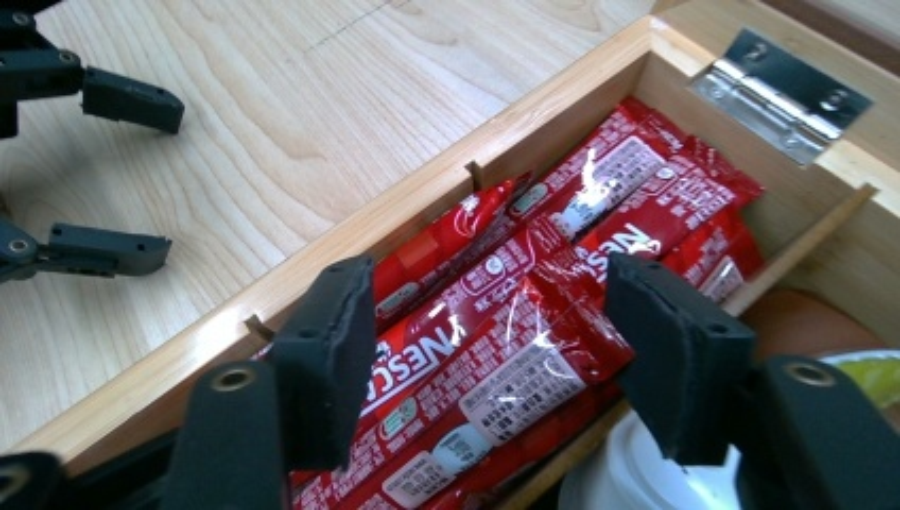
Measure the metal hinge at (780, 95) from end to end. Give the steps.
Physical size ≈ 3.7 cm
Endpoints: (723, 56), (839, 135)
Size in the image = √((839 - 723)² + (135 - 56)²) = 140 px
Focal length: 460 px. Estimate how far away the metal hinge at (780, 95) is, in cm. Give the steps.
Distance = focal length × physical size / size in the image = 460 × 3.7 / 140 = 12.2 cm
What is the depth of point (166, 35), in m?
0.275
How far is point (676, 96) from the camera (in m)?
0.140
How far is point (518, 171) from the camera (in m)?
0.139
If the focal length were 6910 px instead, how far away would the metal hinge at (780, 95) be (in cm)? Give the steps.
Distance = focal length × physical size / size in the image = 6910 × 3.7 / 140 = 182.6 cm
